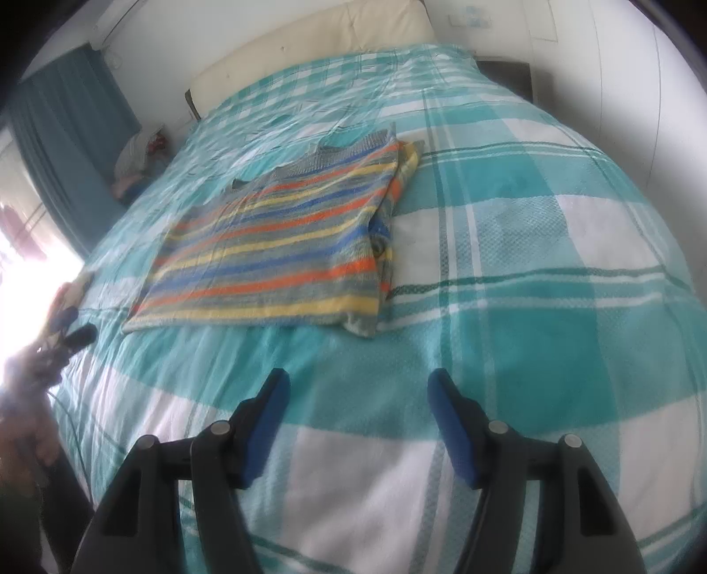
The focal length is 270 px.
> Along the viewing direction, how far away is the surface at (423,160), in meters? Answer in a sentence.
The depth is 0.236 m.
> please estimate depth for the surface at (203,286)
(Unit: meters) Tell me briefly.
Looks like 0.242 m.
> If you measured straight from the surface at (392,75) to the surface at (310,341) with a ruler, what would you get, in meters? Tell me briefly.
1.017 m or so.
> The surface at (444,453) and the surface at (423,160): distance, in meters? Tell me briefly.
~0.249 m
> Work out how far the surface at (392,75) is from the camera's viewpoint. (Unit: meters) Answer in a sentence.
The surface at (392,75) sits about 0.714 m away.
